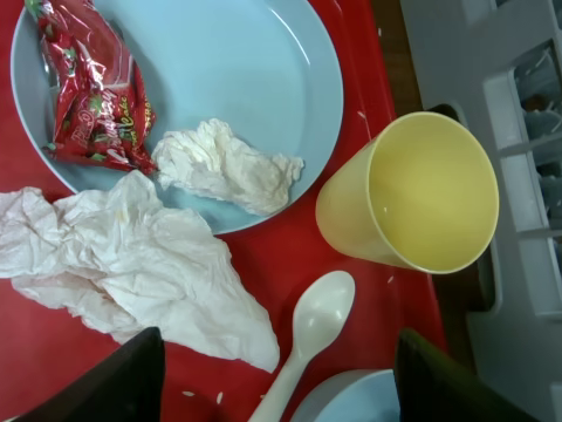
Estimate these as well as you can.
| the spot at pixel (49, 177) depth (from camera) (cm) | 20.9 |
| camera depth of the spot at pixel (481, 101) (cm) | 24.0 |
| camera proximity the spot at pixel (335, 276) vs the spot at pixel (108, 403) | spot at pixel (108, 403) |
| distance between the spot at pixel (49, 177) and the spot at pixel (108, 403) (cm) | 18.1 |
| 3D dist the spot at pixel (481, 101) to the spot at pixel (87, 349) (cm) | 27.5 |
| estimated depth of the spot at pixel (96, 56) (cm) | 20.3 |
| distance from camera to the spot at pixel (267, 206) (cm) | 20.7 |
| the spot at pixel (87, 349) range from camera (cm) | 20.1 |
